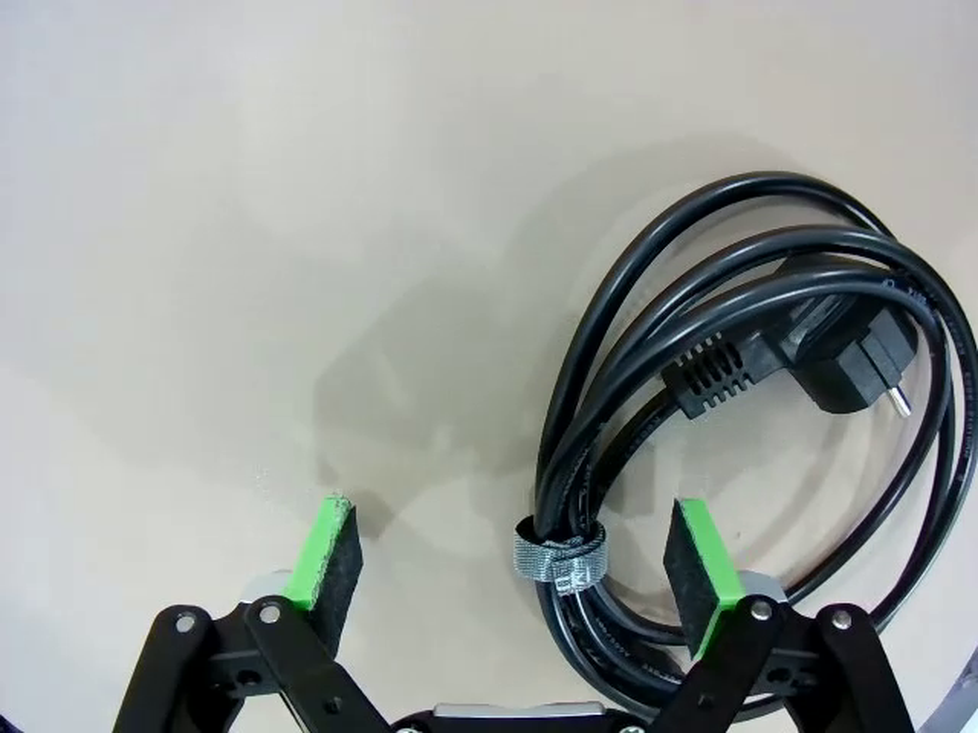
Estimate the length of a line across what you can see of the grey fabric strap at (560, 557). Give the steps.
Actual span: about 2.5 cm
Edge pixels: (514, 554), (607, 560)
Span in pixels = sqrt((607 - 514)^2 + (560 - 554)^2) = 93 px
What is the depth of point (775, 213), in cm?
13.2
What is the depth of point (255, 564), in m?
0.153
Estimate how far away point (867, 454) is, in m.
0.153
